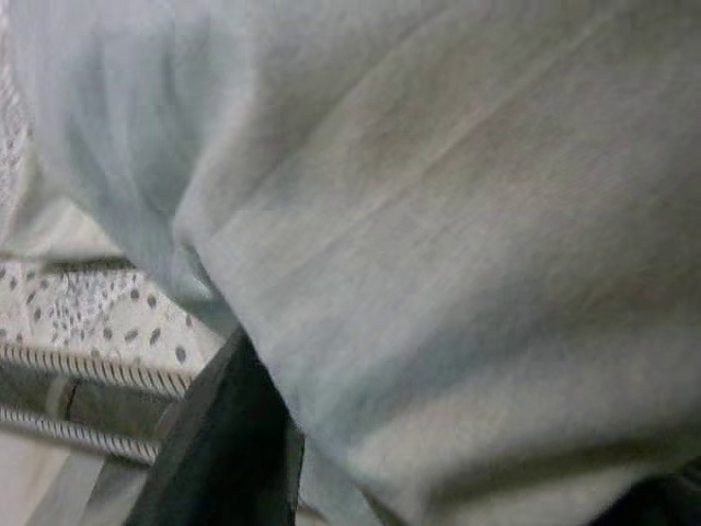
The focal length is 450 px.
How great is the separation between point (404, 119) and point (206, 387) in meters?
0.05

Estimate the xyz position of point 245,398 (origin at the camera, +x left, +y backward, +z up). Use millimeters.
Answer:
(15, -62, -19)

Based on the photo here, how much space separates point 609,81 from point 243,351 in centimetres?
5.7

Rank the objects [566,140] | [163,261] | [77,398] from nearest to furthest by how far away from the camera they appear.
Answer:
[566,140]
[163,261]
[77,398]

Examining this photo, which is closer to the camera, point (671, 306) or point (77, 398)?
point (671, 306)

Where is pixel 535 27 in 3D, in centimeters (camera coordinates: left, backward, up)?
(-2.3, -5.6, 2.9)

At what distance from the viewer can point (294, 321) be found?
6.3 centimetres

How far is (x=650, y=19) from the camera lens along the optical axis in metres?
0.05

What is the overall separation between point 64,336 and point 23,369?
2.7 cm

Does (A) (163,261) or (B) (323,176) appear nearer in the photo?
(B) (323,176)

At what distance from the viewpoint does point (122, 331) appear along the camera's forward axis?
0.21 meters

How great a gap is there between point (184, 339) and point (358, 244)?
15.9 centimetres

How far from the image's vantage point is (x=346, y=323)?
6.1 centimetres

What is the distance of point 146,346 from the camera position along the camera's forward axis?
0.661 ft

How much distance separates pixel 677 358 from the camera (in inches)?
2.74

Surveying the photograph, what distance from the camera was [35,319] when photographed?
0.776ft

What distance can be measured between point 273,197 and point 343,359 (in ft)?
0.08

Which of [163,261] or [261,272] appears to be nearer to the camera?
[261,272]

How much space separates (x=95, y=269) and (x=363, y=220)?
0.23m

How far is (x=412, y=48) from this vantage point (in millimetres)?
60

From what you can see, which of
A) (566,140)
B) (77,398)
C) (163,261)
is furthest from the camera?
(77,398)

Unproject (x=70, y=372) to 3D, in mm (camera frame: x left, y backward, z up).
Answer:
(133, -212, -53)

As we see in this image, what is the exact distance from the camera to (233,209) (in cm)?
6.4
